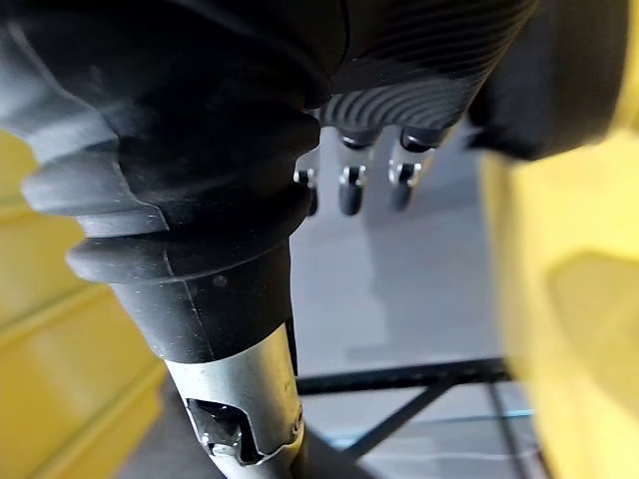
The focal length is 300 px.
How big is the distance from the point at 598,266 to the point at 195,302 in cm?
20.2

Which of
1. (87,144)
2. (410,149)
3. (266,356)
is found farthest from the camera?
(410,149)

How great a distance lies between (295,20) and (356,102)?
0.119ft

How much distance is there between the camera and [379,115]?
0.087 m

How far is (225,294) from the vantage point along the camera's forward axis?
2.84 inches

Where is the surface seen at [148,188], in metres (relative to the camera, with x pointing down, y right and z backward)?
(-0.011, -0.028, -0.053)

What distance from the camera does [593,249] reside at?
0.161 metres

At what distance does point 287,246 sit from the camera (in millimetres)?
79

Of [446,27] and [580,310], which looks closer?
[446,27]

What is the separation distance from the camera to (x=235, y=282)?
0.072m

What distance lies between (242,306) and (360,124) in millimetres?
64

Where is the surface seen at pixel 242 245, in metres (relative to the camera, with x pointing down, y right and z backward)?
(-0.001, -0.015, -0.064)

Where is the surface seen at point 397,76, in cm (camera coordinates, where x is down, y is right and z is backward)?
(-4.2, 2.1, -7.2)

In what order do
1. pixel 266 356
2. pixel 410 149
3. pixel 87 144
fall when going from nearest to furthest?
pixel 87 144 → pixel 266 356 → pixel 410 149

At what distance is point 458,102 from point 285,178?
55mm

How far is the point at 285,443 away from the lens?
101mm

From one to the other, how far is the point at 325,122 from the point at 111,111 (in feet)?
0.187

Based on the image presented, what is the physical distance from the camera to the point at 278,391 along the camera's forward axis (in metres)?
0.095

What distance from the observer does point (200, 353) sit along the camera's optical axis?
0.080 metres

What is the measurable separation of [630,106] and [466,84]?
0.397 ft

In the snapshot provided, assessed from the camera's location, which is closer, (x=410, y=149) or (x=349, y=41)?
(x=349, y=41)

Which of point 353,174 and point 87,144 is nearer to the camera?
point 87,144

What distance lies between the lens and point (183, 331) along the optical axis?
76mm
